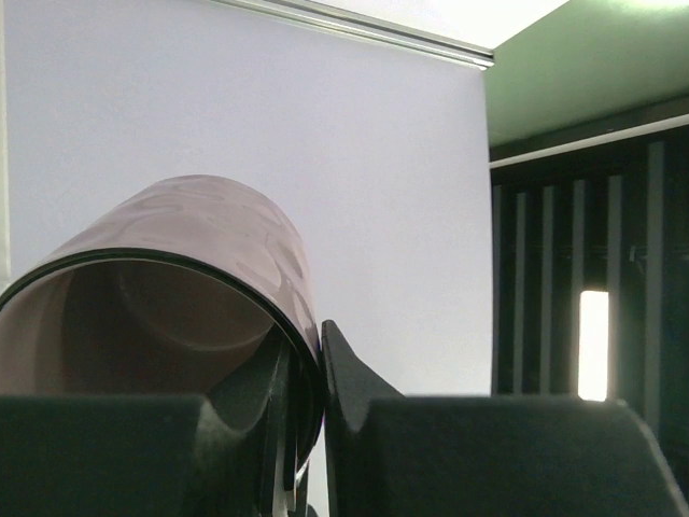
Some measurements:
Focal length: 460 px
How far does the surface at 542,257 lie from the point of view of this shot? 2.34 m
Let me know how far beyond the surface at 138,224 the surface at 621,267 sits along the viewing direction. 1.87 m
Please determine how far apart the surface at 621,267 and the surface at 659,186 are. 0.34 m
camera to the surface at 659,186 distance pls 1.85 m
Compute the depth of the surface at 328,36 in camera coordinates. 0.82 m
